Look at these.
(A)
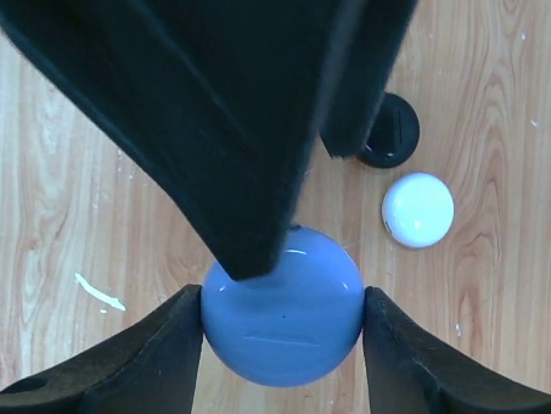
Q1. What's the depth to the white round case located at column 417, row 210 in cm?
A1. 30.3cm

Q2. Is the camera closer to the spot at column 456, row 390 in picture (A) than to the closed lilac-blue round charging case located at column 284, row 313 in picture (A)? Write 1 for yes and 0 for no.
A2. 1

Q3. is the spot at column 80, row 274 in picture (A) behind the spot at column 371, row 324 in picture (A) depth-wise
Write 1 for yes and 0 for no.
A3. 1

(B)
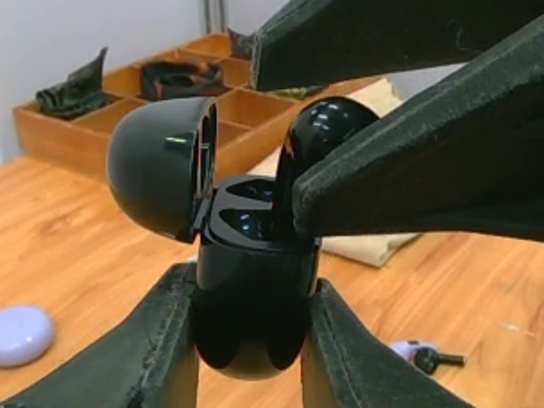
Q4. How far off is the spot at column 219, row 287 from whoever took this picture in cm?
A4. 11.3cm

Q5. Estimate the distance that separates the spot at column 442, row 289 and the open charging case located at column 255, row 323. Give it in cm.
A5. 42.0cm

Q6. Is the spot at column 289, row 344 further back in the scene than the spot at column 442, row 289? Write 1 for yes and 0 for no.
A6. 0

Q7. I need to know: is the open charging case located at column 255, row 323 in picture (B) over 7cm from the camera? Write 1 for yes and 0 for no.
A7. 1

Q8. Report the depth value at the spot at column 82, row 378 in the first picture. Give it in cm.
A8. 7.8cm

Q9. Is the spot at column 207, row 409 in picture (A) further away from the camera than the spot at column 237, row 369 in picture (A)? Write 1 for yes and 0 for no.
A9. 1

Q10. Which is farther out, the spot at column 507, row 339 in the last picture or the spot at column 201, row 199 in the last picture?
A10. The spot at column 507, row 339 in the last picture

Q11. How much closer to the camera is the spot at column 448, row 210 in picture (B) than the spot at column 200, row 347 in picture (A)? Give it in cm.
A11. 2.5cm

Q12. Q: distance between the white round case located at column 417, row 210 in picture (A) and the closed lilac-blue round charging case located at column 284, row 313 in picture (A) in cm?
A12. 19.7cm

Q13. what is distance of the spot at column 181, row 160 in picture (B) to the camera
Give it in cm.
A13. 11.1cm

